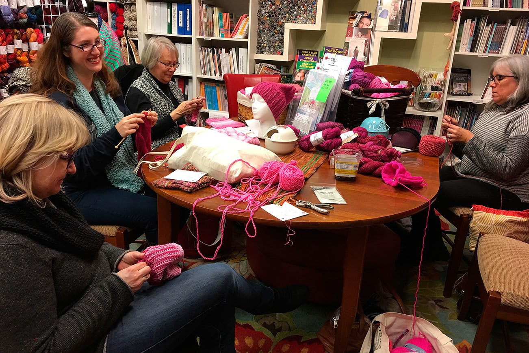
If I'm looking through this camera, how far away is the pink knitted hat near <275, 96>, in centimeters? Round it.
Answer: about 254 centimeters
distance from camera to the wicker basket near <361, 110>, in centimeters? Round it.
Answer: about 263 centimeters
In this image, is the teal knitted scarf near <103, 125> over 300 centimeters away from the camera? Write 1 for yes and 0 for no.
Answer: 0
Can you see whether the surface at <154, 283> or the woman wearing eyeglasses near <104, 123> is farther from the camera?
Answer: the woman wearing eyeglasses near <104, 123>
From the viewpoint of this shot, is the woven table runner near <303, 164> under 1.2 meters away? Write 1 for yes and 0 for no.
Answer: 0
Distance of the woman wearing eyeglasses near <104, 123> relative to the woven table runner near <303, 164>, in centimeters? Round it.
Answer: about 92 centimeters
